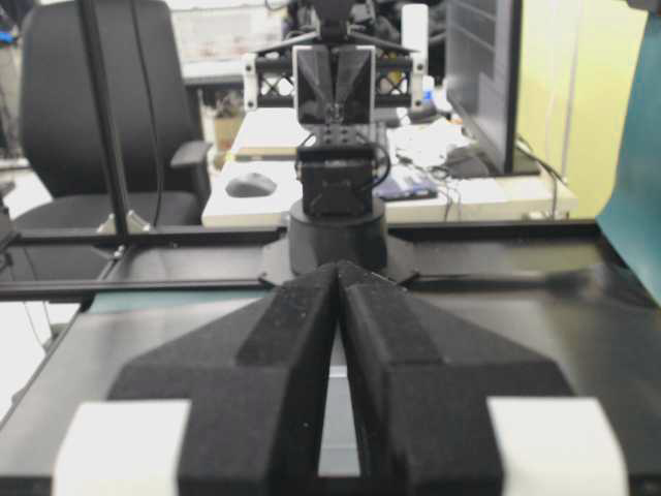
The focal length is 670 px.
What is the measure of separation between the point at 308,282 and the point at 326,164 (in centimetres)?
55.9

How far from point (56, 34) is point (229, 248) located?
120.3 centimetres

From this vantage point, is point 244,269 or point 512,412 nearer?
point 512,412

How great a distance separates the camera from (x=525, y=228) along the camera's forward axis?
34.86 inches

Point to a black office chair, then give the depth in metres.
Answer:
(64,103), 1.777 metres

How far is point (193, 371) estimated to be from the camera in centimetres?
8.5

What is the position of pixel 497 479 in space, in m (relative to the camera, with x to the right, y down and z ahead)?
(0.018, 0.023, 0.069)

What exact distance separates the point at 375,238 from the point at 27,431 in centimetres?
38.7

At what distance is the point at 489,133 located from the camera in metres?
1.129

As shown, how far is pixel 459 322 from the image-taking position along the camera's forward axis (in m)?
0.105

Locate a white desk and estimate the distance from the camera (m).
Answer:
[502,190], 1.157 m

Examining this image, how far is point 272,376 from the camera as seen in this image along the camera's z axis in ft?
0.275

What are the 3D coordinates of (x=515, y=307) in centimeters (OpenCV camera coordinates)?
(20.4, 5.4, 72.2)

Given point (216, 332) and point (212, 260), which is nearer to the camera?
point (216, 332)

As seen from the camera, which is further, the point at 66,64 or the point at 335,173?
the point at 66,64

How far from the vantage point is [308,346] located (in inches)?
4.01

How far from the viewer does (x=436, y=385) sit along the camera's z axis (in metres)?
0.081

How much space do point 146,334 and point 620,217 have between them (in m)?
0.592

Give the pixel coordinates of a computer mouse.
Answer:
(250,185)

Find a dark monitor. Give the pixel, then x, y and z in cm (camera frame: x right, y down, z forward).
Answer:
[484, 72], at (27.0, -31.4, 114.2)

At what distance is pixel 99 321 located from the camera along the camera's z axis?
724 mm
